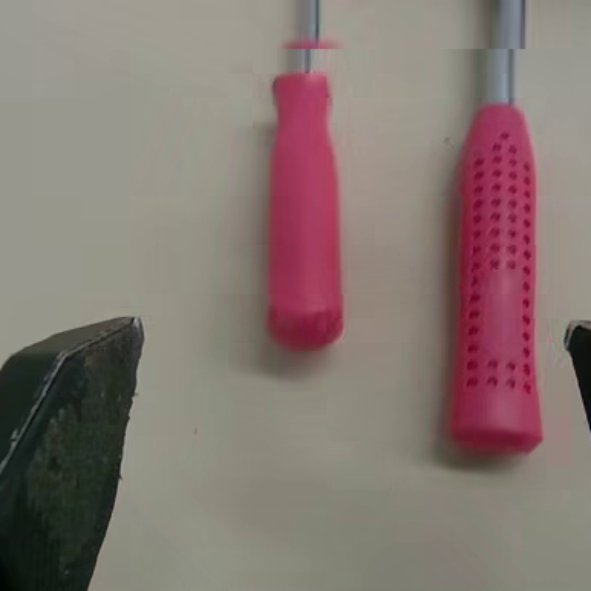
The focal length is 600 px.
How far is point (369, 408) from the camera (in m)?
0.158
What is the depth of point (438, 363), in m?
0.161
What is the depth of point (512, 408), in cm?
14.5
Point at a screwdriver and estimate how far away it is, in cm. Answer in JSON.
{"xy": [303, 207], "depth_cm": 16.7}
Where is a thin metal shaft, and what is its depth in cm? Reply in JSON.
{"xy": [507, 39], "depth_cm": 19.5}
